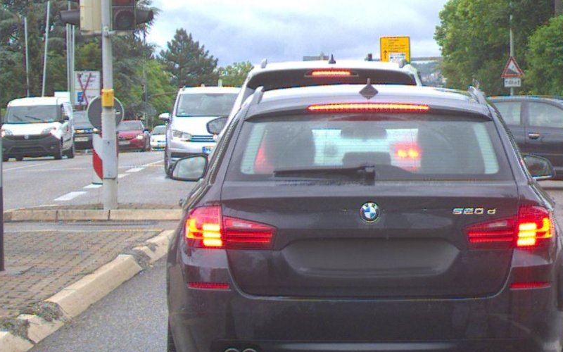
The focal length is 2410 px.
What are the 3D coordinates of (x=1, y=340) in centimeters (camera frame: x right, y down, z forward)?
(-152, 89, 1324)

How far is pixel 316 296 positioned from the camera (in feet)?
33.8

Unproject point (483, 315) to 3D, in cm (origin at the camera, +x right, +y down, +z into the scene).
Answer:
(85, 58, 1013)

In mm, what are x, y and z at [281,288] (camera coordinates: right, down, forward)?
(2, 473, 10268)

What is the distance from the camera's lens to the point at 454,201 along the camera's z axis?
1024 centimetres

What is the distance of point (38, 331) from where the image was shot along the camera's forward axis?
13770 millimetres

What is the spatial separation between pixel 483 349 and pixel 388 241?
633 mm

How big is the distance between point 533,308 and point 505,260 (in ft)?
0.77

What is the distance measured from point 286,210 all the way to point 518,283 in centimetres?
103

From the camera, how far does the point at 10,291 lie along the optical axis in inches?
651

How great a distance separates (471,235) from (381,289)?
1.46 ft

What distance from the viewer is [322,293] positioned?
1022 centimetres

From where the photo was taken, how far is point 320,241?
10.2 metres

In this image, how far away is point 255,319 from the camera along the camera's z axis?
403 inches

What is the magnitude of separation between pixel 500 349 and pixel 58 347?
14.0ft

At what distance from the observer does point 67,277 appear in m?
17.9

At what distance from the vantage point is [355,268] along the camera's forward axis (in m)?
10.2
